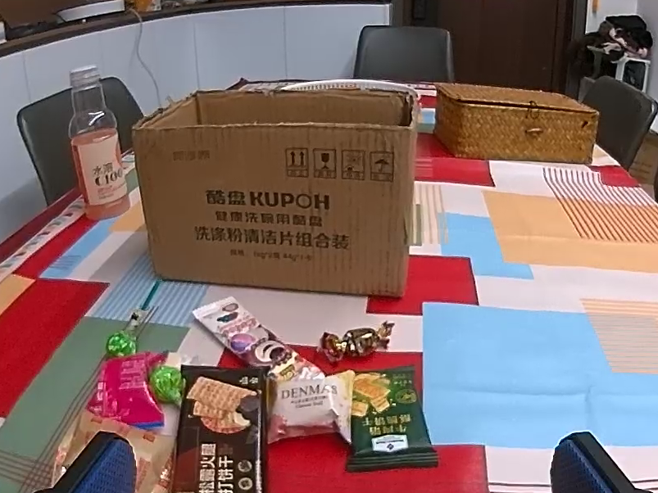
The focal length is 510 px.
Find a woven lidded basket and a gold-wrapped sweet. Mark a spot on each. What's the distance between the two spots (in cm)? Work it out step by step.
Woven lidded basket: at (515, 123), depth: about 73.2 cm
Gold-wrapped sweet: at (358, 341), depth: about 36.8 cm
Gap across the image: about 39.2 cm
Depth gap = 73.2 - 36.8 = 36.4 cm
Distance = sqrt(gap across the image^2 + depth gap^2) = sqrt(39.2^2 + 36.4^2) = 53.5 cm
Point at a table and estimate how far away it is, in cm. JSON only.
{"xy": [583, 377], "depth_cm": 34.7}
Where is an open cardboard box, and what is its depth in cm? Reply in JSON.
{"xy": [280, 205], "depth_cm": 39.8}
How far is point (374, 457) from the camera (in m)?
0.285
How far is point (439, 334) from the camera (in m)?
0.396
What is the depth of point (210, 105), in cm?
50.4
